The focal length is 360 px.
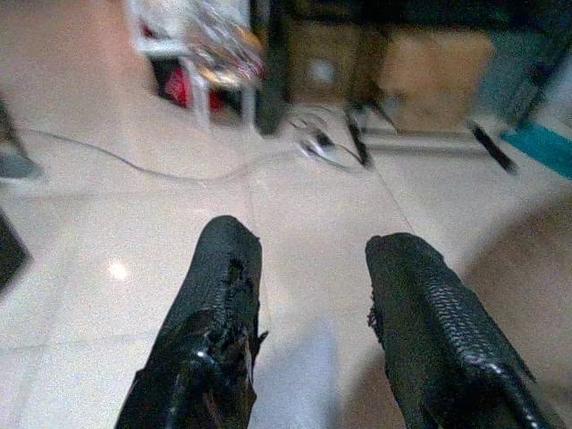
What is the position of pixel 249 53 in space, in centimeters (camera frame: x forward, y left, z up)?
(140.5, 14.3, 61.2)

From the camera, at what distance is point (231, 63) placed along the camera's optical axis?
1403mm

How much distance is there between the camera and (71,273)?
1.042 meters

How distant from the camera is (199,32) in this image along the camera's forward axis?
1.385 m

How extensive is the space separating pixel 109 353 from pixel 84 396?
10.1 cm

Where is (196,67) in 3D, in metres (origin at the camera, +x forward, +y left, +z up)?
(1.450, 0.362, 0.575)

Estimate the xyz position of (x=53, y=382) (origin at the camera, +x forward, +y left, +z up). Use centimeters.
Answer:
(84.5, 54.4, -39.8)

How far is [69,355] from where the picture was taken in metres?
0.888

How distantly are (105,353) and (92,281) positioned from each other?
0.230 metres

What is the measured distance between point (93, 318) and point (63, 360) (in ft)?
0.373

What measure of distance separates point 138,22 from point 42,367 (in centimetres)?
138.3

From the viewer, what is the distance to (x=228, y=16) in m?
1.559

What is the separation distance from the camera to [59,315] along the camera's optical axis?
0.956 m

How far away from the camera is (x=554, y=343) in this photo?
42.1cm

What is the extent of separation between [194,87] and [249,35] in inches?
13.47

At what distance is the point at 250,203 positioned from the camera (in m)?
1.296

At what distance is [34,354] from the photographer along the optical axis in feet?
2.908
